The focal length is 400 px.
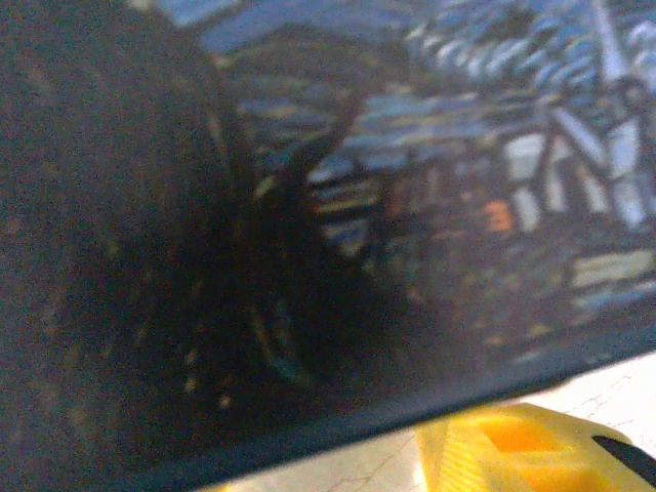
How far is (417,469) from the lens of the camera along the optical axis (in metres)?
0.105
